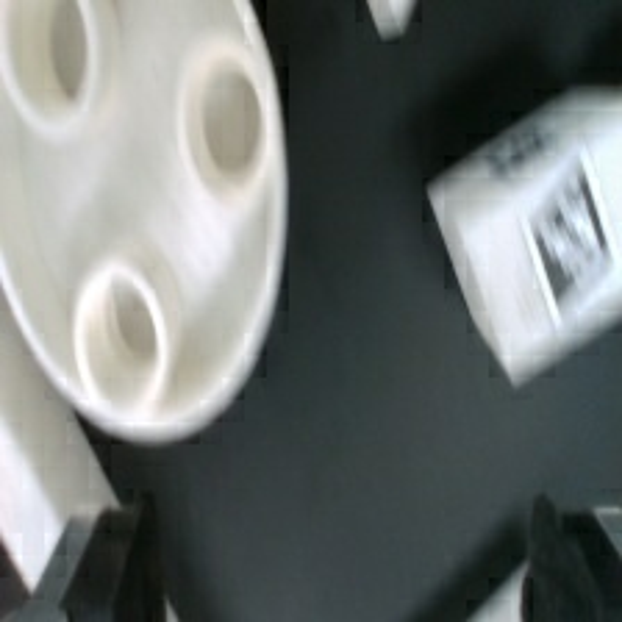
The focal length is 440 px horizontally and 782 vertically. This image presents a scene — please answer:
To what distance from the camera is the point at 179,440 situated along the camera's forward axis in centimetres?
19.4

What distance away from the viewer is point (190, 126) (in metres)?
0.155

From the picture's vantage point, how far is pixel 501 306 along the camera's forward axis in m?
0.153

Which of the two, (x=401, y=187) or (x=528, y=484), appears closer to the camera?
(x=401, y=187)

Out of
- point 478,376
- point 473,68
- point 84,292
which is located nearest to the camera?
point 84,292

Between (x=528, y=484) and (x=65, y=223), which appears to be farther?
(x=528, y=484)

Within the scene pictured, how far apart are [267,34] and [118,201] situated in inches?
2.68

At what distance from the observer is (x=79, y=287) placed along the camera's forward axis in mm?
172

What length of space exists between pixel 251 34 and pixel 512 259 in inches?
3.91

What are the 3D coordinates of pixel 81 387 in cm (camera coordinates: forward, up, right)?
(16.1, -1.7, -8.5)

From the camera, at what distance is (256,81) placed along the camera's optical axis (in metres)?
0.150

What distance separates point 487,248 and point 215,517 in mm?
133

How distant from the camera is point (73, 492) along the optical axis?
0.176 m

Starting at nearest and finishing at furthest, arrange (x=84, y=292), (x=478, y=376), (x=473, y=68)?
(x=84, y=292)
(x=473, y=68)
(x=478, y=376)

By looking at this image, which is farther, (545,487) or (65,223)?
(545,487)

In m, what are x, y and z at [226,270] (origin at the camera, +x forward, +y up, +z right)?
(0.173, 0.008, -0.035)

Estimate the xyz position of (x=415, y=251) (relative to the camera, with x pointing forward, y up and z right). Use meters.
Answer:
(0.186, 0.013, 0.042)

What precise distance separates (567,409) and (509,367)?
6.4 centimetres

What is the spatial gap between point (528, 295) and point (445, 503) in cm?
7.6

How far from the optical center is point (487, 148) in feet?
0.583

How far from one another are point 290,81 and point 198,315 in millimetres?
64

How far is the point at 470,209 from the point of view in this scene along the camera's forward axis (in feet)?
0.488

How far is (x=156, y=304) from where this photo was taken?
0.156m
